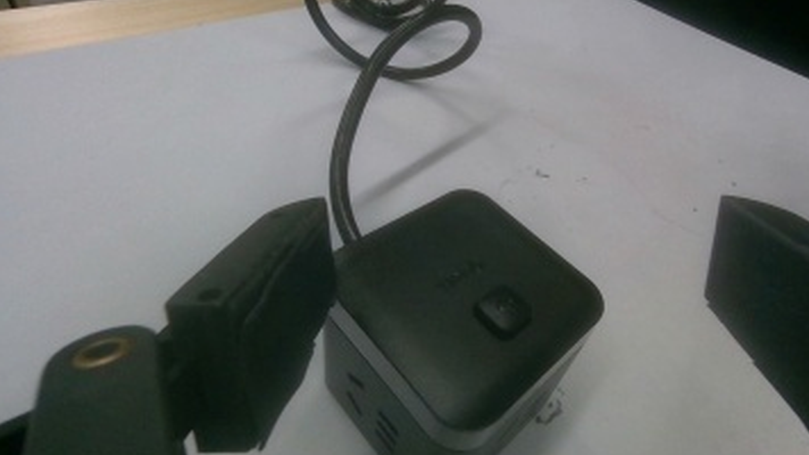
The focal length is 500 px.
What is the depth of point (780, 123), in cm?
36.8
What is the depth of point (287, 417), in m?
0.152
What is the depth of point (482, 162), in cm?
26.3
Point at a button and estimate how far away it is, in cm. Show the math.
Position in the image: (503, 315)
Endpoints: (488, 293), (518, 331)
Size in pixels = √((518 - 488)² + (331 - 293)²) = 48 px
Actual size ≈ 1.2 cm
Depth = focal length × actual size / size in pixels = 500 × 1.2 / 48 = 12.5 cm
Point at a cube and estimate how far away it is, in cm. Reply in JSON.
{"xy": [469, 301], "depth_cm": 12.7}
